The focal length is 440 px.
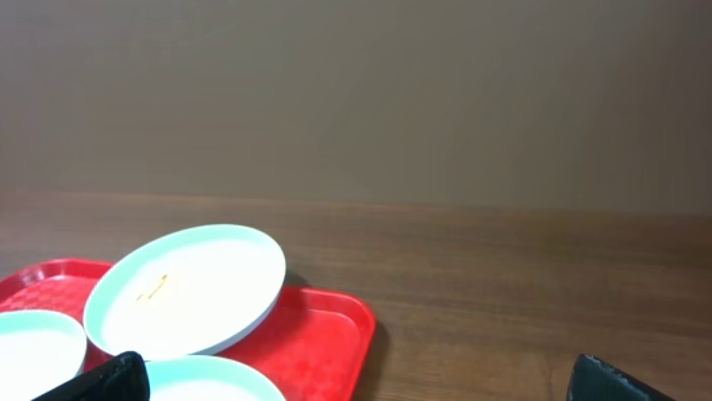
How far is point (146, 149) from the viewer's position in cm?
68.6

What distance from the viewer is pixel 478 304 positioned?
0.409 metres

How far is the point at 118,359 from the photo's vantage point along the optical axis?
8.5 centimetres

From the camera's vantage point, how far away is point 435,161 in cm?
59.8

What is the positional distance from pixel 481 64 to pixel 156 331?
458 mm

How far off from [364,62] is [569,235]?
1.086 ft

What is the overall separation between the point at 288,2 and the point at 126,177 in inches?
15.56

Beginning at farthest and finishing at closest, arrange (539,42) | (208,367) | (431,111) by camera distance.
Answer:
(431,111) > (539,42) > (208,367)

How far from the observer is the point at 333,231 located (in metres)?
0.564

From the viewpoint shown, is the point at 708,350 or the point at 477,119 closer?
the point at 708,350

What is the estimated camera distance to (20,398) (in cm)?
32.6

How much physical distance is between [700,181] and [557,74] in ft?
0.741

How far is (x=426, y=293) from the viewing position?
429 millimetres

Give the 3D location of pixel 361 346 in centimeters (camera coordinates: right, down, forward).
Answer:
(0.4, 11.7, 34.8)

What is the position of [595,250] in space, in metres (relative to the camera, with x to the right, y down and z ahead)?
(0.268, 0.056, 0.487)

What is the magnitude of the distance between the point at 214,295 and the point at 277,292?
0.084 m

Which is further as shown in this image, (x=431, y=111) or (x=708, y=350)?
(x=431, y=111)

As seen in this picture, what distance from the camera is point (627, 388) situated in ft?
0.244

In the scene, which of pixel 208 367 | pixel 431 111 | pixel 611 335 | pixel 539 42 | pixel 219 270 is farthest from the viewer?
pixel 431 111

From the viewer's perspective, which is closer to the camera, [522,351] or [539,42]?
[522,351]

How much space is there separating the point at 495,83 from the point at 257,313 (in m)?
0.391

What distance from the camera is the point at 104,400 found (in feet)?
0.256

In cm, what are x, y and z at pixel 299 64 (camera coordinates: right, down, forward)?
(-7.4, -17.9, 58.1)
